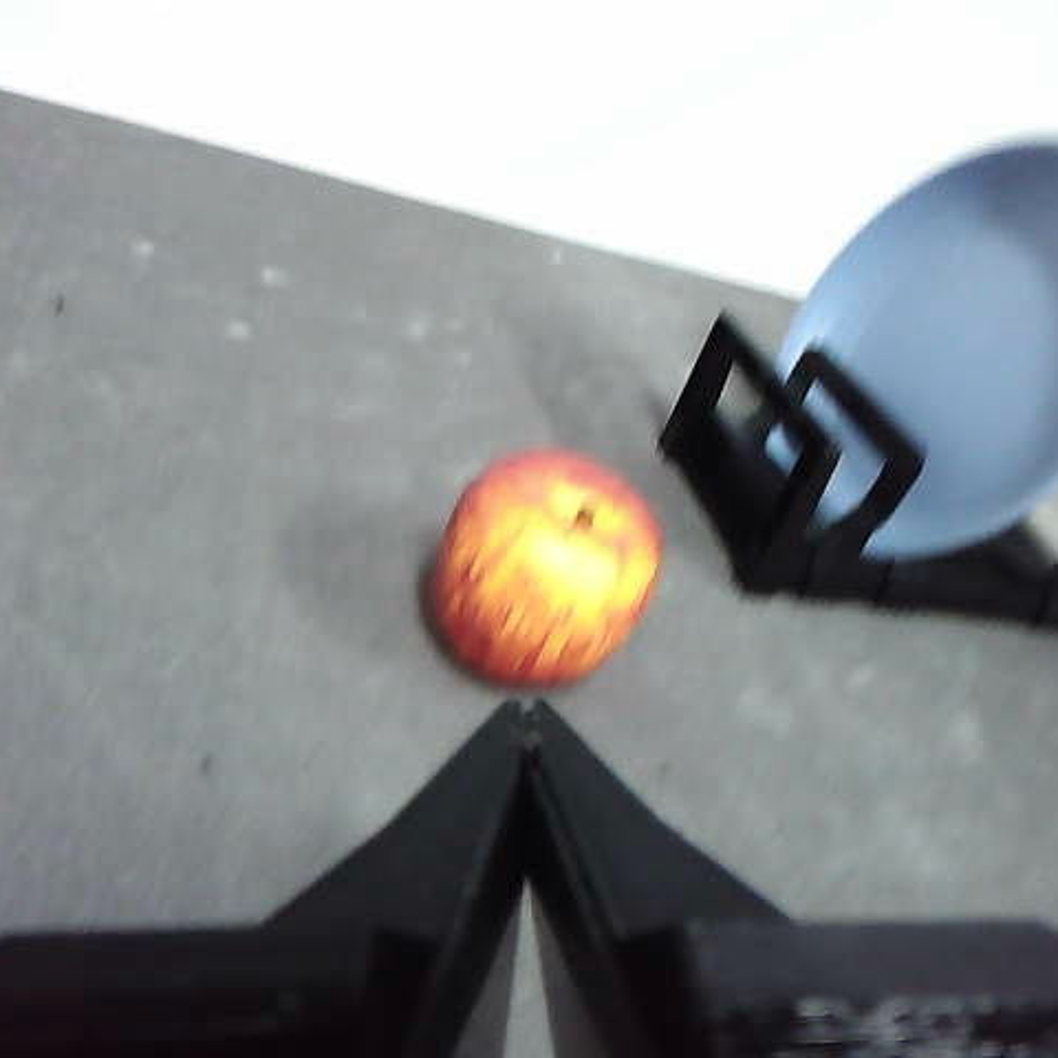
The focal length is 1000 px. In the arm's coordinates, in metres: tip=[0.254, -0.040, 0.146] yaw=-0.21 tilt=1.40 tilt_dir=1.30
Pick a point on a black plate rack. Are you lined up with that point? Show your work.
Black plate rack: at (794, 474)
Where the gripper would land if lowered straight down: below the image
Gap right in the image ~ 0.142 m
Gap up in the image ~ 0.268 m
Image right, in the arm's axes = (cos(yaw), sin(yaw)) = (cos(-0.21), sin(-0.21)) = (0.978, -0.208)
Image up, in the arm's axes = (-sin(yaw), cos(yaw)) = (0.208, 0.978)
Move = gap right * image right + gap up * image up = 0.142 * (0.978, -0.208) + 0.268 * (0.208, 0.978) = (0.195, 0.233) m
Target = tip + move = (0.254, -0.040) + (0.195, 0.233) = (0.449, 0.193) m
Length of the move = sqrt(0.195**2 + 0.233**2) = 0.304 m
Lined up (within 0.02 m)? 0.304 >= 0.02, so no
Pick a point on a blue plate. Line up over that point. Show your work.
Blue plate: at (992, 333)
Where the gripper would land if lowered straight down: below the image
Gap right in the image ~ 0.230 m
Gap up in the image ~ 0.345 m
Image right, in the arm's axes = (cos(yaw), sin(yaw)) = (cos(-0.21), sin(-0.21)) = (0.978, -0.208)
Image up, in the arm's axes = (-sin(yaw), cos(yaw)) = (0.208, 0.978)
Move = gap right * image right + gap up * image up = 0.230 * (0.978, -0.208) + 0.345 * (0.208, 0.978) = (0.297, 0.290) m
Target = tip + move = (0.254, -0.040) + (0.297, 0.290) = (0.551, 0.250) m
Length of the move = sqrt(0.297**2 + 0.290**2) = 0.415 m
Lined up to begin with (within 0.02 m)? 0.415 >= 0.02, so no
